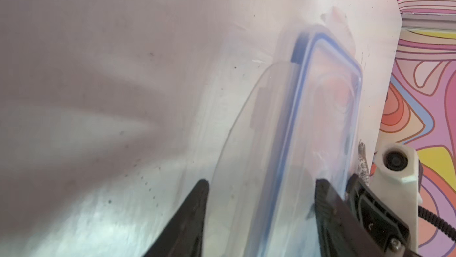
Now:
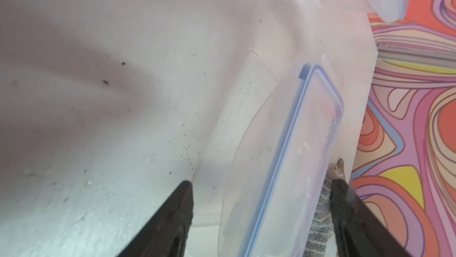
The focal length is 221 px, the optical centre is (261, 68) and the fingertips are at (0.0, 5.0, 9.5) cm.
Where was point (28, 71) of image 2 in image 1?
out of view
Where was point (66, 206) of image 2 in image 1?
out of view
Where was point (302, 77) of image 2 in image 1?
[295, 59]
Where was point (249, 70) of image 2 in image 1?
[231, 50]
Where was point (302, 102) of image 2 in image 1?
[302, 89]
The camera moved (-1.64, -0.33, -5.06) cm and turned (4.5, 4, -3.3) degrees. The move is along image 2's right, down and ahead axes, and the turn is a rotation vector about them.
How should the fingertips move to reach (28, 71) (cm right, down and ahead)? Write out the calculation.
Same point in image 1: out of view, so can't triangulate
Estimated depth ≈ 7.5 cm
Right of the camera = (x - centre x) * depth / focal length = (28 - 261) * 7.5 / 221 = -7.9 cm
Down from the camera = (y - centre y) * depth / focal length = (71 - 68) * 7.5 / 221 = 0.1 cm
Offset = (right, down, depth) - fingertips = (-7.9, 0.1, 7.5) - (0.0, 5.0, 9.5) = (-7.9, -4.9, -2.0) cm
Would the fingertips close on that exact spot? no
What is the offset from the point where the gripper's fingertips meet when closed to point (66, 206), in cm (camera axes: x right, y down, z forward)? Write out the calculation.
Same point in image 1: out of view, so can't triangulate
Estimated depth ≈ 9.1 cm
Right of the camera ≈ -8.1 cm
Down from the camera ≈ 5.3 cm
Offset = (right, down, depth) - fingertips = (-8.1, 5.3, 9.1) - (0.0, 5.0, 9.5) = (-8.1, 0.3, -0.4) cm
Would the fingertips close on that exact spot? no
